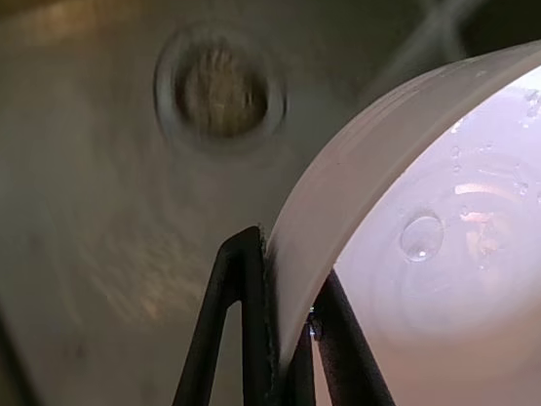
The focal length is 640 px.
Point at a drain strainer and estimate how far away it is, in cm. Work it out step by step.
Location: (215, 83)
Edge pixels: (155, 88), (281, 88)
Apparent span = 281 - 155 = 126 px
Physical span ~ 11.1 cm
Distance = focal length * physical span / apparent span = 640 * 11.1 / 126 = 56.4 cm
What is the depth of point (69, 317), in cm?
47.7
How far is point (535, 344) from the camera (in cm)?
17.0
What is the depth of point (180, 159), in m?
0.524
